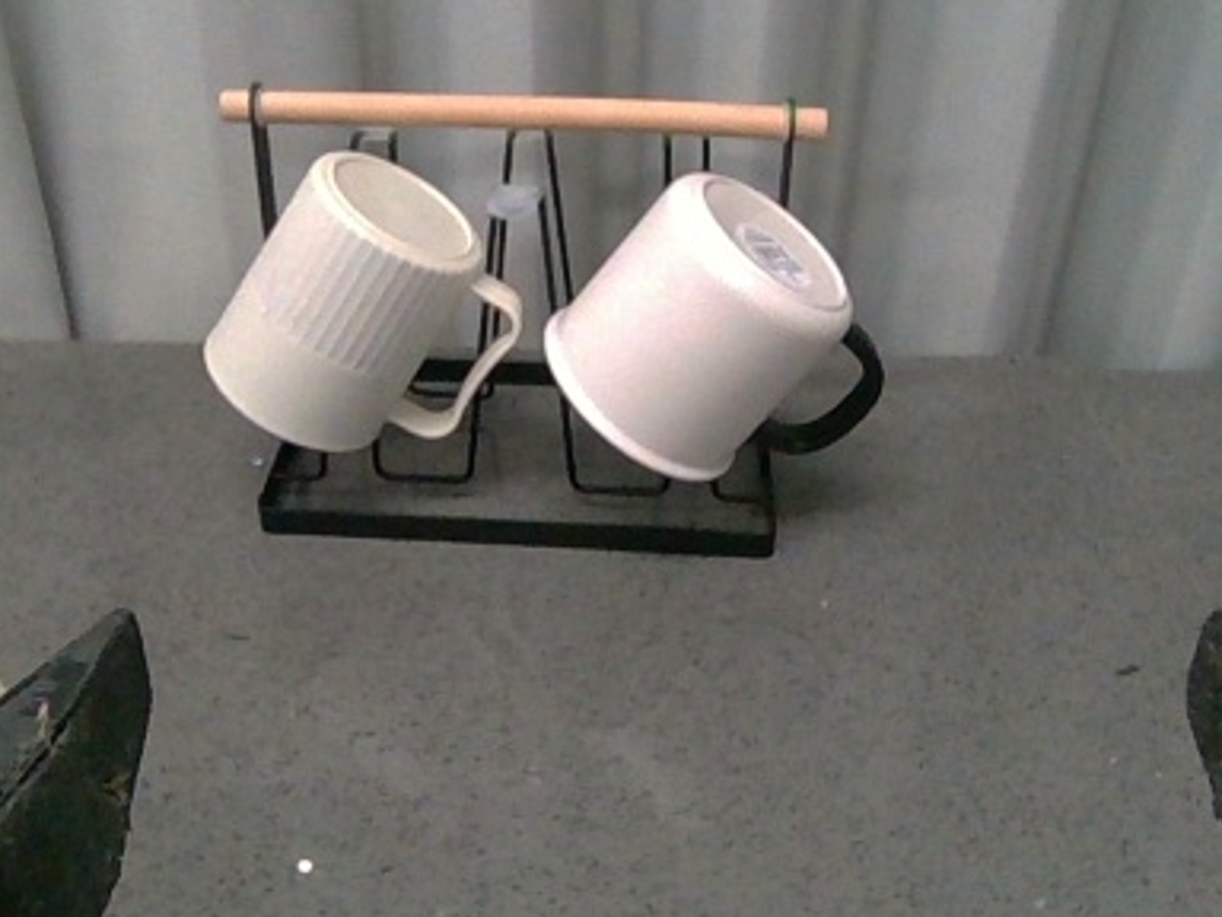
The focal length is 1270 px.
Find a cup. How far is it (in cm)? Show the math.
Position in the image: (364, 272)
Edges: (294, 444), (448, 198)
Span in the image = sqrt((448 - 294)^2 + (444 - 198)^2) = 290 px
Physical span: about 11.6 cm
Distance from the camera = focal length * physical span / span in the image = 1270 * 11.6 / 290 = 50.8 cm
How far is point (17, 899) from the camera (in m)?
0.078
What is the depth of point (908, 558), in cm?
54.1
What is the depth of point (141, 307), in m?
0.699
